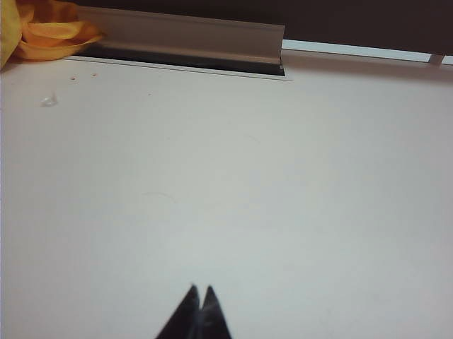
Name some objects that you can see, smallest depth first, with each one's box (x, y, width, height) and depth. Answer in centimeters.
clear plastic scrap: [41, 92, 17, 15]; 40.3 cm
orange cloth: [13, 0, 90, 61]; 50.4 cm

